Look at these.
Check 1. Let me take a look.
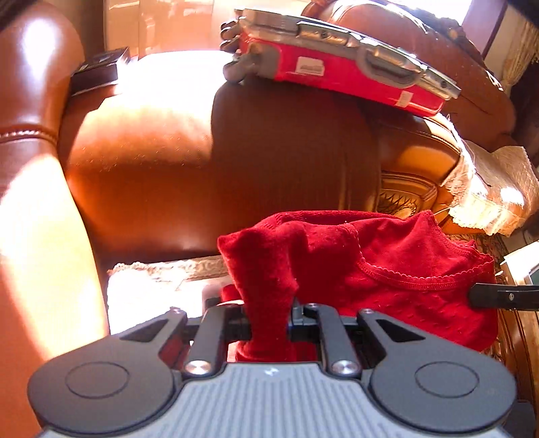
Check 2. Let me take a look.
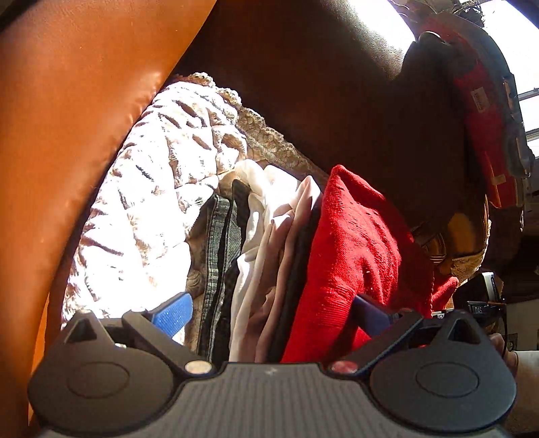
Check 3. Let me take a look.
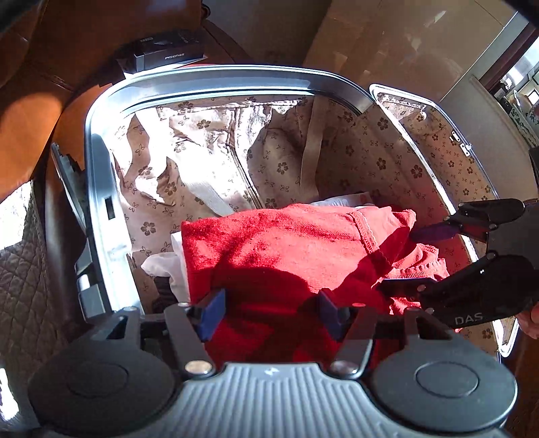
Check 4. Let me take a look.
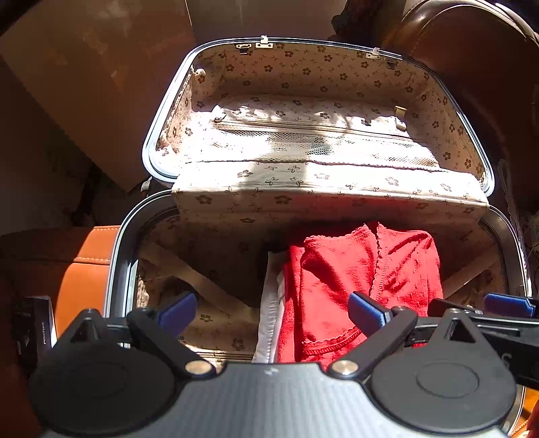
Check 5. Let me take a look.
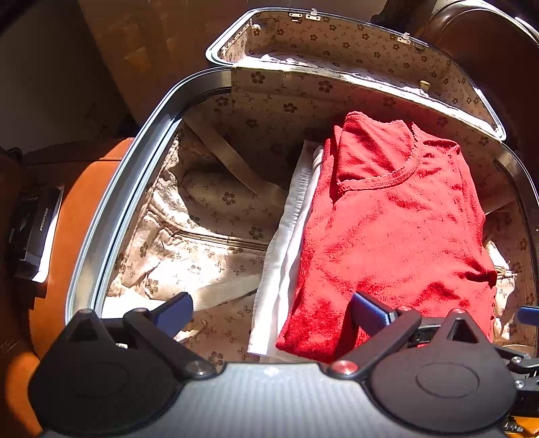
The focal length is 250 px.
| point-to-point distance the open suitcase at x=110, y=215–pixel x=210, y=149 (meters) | 0.15 |
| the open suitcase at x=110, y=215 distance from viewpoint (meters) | 0.17 |
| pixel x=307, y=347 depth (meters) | 0.14 |
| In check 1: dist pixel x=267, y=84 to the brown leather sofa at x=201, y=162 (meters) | 0.18 |
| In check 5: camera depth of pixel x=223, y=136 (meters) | 0.32 |
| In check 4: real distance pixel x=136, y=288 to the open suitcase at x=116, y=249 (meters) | 0.05 |
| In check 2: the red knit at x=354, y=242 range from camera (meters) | 0.16 |
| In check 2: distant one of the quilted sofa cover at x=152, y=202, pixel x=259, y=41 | pixel x=259, y=41 |
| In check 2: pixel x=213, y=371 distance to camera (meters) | 0.06 |
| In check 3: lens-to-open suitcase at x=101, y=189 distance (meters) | 0.13 |
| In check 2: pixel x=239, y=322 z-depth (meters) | 0.17 |
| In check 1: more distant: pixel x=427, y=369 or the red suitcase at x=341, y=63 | red suitcase at x=341, y=63 |
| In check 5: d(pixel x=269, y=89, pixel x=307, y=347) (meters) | 0.26 |
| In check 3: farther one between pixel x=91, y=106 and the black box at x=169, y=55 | black box at x=169, y=55 |
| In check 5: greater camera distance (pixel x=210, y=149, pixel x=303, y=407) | pixel x=210, y=149 |
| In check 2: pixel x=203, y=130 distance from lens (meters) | 0.19 |
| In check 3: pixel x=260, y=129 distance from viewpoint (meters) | 0.31 |
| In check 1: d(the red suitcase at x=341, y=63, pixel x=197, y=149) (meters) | 0.27 |
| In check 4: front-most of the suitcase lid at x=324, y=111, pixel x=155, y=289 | pixel x=155, y=289 |
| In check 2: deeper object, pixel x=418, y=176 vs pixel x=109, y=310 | pixel x=418, y=176 |
